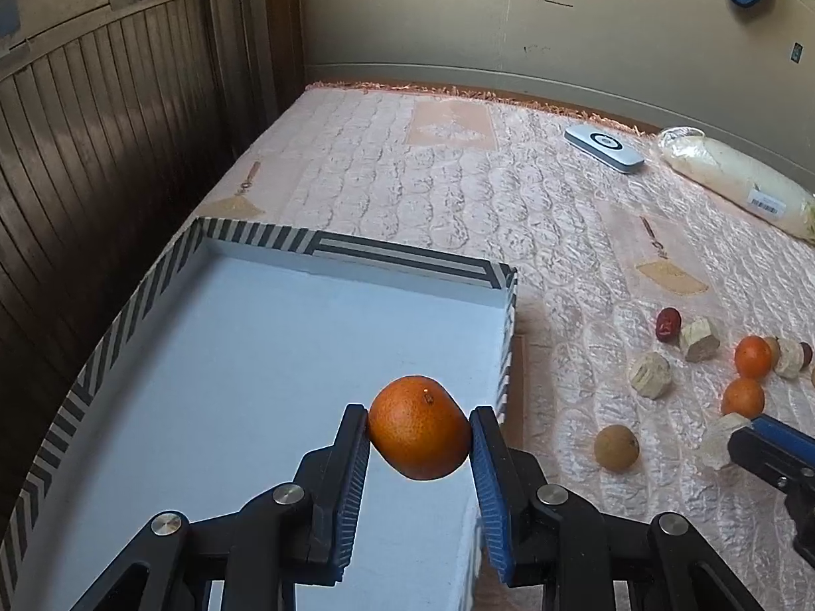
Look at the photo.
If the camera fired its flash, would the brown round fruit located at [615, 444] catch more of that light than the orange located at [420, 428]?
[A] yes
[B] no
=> B
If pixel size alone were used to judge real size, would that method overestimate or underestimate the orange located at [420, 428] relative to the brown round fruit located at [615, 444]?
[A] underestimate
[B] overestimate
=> B
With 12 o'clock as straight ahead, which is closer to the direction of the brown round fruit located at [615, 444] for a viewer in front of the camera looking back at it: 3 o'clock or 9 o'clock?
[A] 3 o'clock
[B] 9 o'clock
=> B
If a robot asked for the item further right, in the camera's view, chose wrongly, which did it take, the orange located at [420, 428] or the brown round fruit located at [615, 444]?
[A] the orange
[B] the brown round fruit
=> A
